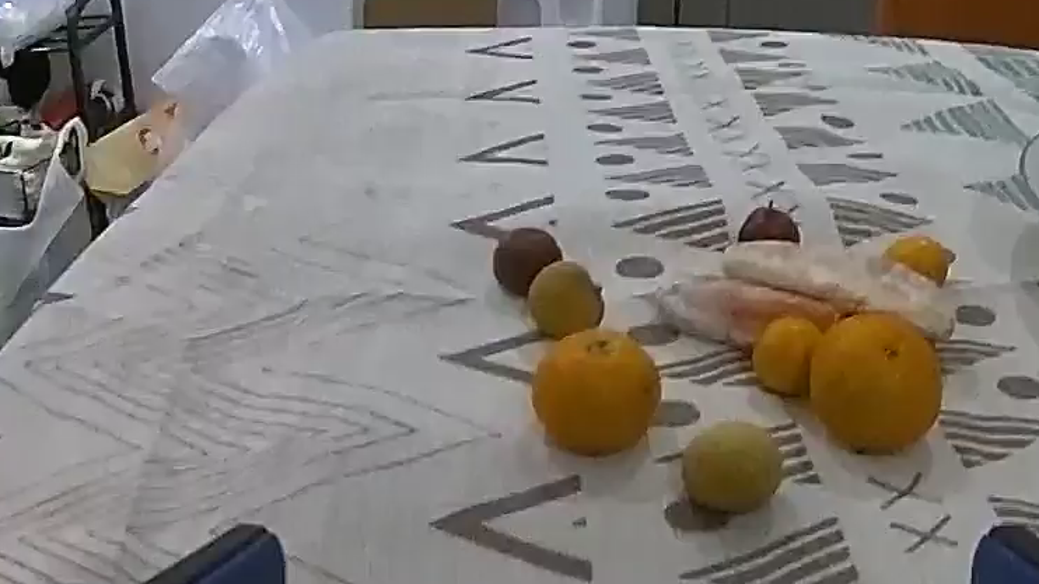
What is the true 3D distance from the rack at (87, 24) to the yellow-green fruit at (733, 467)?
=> 193.0 centimeters
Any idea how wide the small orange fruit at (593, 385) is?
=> 3.8 centimeters
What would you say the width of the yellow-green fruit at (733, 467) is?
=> 2.9 centimeters
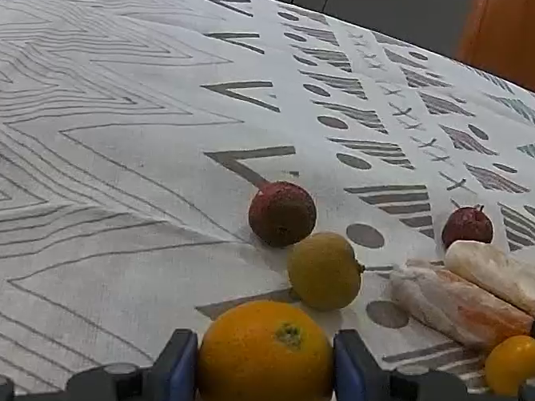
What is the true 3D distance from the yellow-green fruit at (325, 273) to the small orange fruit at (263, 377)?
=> 8.0 centimeters
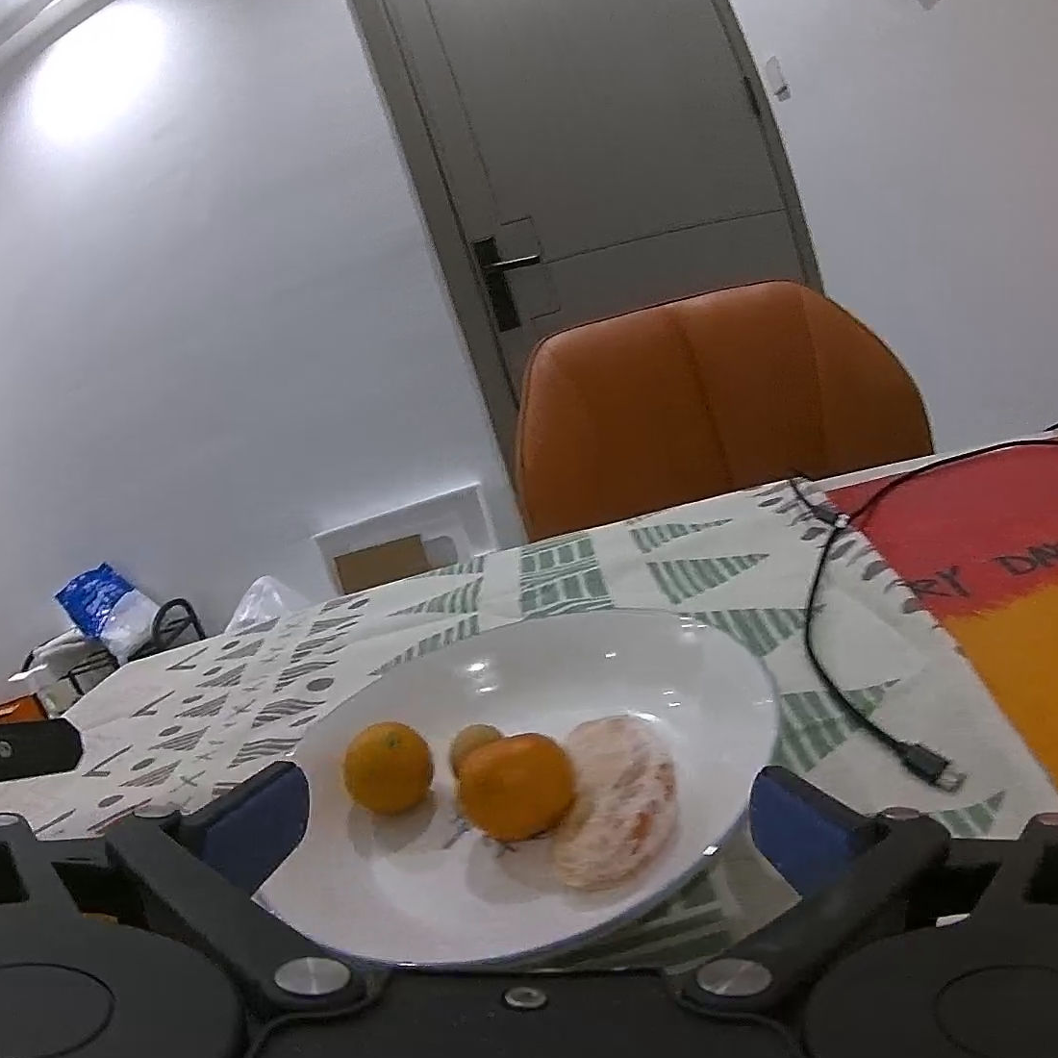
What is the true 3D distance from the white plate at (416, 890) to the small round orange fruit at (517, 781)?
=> 6.0 centimeters
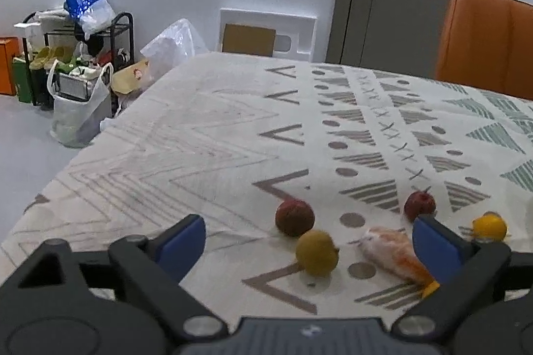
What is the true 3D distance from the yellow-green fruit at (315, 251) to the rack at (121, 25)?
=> 181.1 centimeters
